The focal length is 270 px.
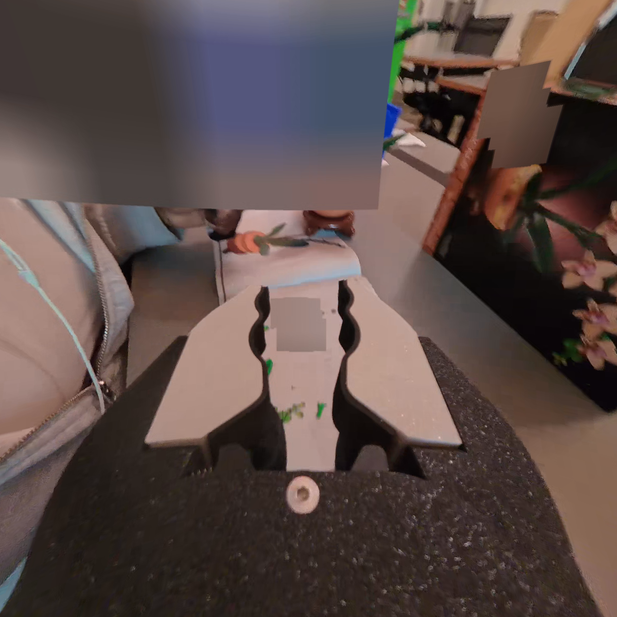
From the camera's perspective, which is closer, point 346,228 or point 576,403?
point 576,403

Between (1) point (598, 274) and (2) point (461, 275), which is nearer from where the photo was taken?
(1) point (598, 274)

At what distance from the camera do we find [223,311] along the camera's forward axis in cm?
10.3

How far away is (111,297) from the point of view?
231mm

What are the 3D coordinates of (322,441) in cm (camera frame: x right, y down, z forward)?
(1.0, 10.1, 20.8)

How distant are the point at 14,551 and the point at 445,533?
0.775 ft

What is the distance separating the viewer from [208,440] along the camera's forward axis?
62mm

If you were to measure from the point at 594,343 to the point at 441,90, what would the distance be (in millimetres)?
2655

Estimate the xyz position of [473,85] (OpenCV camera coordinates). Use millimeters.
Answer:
(1004, -1367, 1670)

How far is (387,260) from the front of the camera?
14.50 inches

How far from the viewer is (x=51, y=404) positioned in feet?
0.522

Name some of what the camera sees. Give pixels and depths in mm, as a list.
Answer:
- white sheet [306, 439]: 208 mm

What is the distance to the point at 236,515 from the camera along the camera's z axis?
0.046m

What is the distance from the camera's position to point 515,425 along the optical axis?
224 mm

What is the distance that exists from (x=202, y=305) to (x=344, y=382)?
25.5cm

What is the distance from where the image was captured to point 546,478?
19.9cm

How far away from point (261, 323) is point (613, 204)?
26.8cm

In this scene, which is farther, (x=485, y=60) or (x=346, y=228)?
(x=485, y=60)
